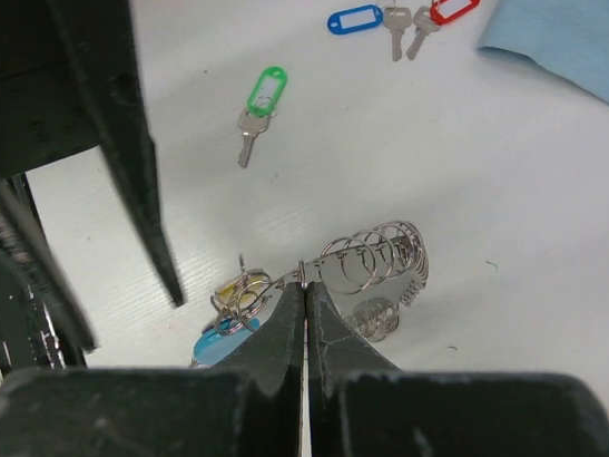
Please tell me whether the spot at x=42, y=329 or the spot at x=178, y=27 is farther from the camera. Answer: The spot at x=178, y=27.
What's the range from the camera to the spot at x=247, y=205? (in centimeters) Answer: 34.3 centimetres.
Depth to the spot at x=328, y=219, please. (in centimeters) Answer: 33.5 centimetres.
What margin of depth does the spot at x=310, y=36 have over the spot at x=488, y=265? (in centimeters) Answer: 6.2 centimetres.
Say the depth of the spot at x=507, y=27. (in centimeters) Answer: 33.4 centimetres.
